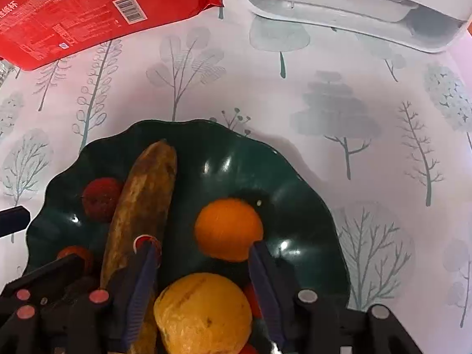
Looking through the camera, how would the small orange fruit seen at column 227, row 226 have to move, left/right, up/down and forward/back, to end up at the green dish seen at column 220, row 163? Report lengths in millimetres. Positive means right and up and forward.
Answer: -1, 35, 32
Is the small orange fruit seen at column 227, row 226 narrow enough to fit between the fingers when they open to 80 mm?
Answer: Yes
